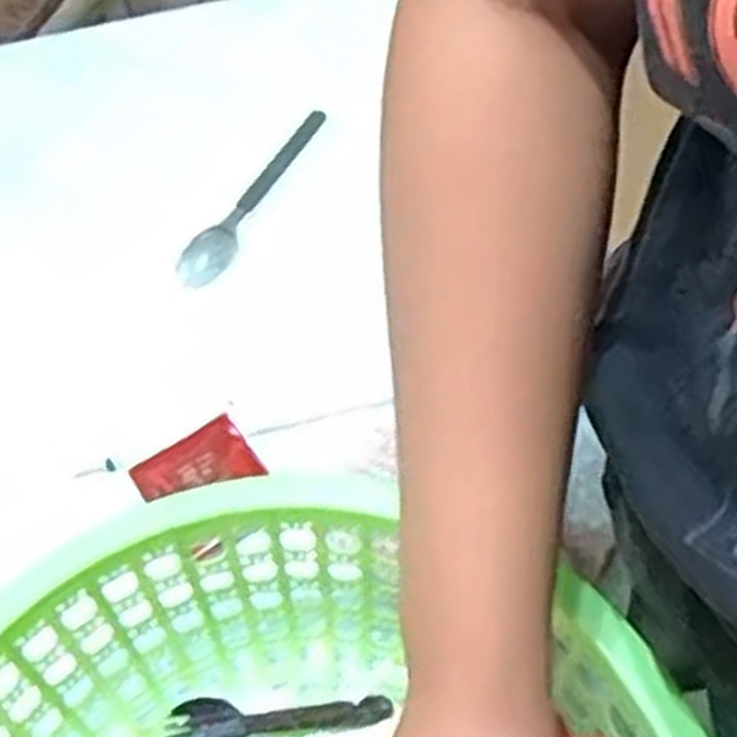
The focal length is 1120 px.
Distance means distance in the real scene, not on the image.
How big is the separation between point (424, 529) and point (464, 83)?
0.468ft

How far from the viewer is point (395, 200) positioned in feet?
1.215

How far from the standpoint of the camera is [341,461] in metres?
0.597

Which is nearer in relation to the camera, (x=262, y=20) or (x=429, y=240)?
(x=429, y=240)

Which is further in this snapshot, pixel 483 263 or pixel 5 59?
pixel 5 59

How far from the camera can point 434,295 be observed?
0.357 m

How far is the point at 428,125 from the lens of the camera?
0.353 meters

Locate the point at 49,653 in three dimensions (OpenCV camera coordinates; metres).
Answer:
(-0.136, 0.121, 0.487)

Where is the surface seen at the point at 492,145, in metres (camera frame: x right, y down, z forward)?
(0.038, -0.069, 0.341)

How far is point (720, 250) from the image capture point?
32.3 cm

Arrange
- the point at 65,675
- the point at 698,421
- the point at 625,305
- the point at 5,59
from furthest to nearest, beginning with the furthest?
the point at 5,59 > the point at 65,675 > the point at 625,305 > the point at 698,421

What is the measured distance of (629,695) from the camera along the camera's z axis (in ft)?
1.428

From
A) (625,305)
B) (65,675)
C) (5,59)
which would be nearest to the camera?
(625,305)

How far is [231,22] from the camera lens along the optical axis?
31.66 inches

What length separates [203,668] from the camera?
0.544 m

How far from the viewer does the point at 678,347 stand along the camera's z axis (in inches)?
13.80

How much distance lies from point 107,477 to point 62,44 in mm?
368

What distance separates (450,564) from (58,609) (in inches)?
7.89

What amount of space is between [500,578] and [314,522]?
0.150m

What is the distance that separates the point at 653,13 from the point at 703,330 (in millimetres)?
112

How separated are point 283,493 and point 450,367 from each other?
0.506 ft

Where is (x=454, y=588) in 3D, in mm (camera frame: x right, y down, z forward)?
(27, 69, 360)

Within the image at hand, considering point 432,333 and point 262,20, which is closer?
point 432,333
